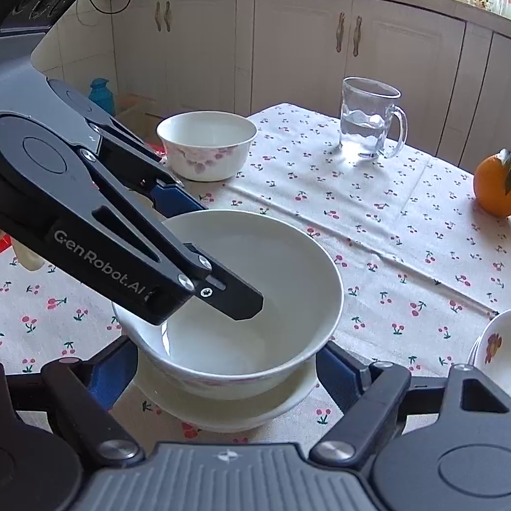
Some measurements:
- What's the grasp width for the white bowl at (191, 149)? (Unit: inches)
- 3.5in
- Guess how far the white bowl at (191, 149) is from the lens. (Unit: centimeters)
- 35.2cm
